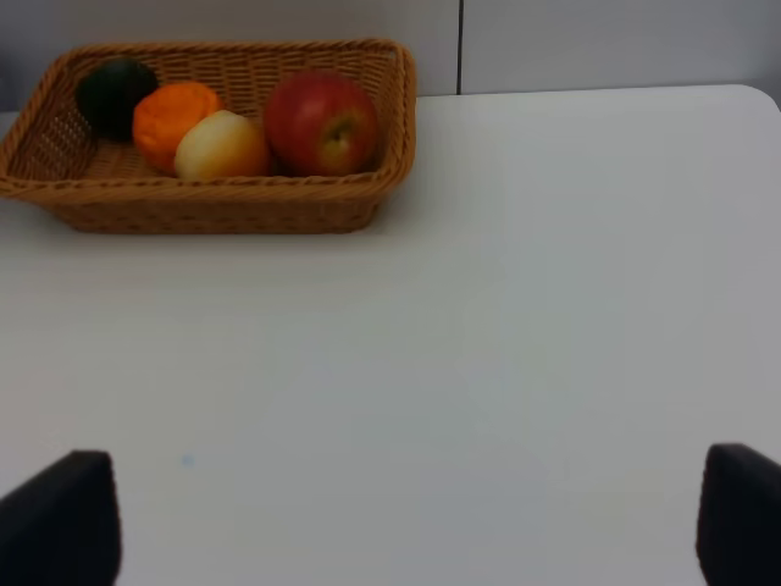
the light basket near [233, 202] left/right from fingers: Left by 4 inches
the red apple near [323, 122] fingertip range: 17 inches
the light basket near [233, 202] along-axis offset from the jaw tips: 15 inches
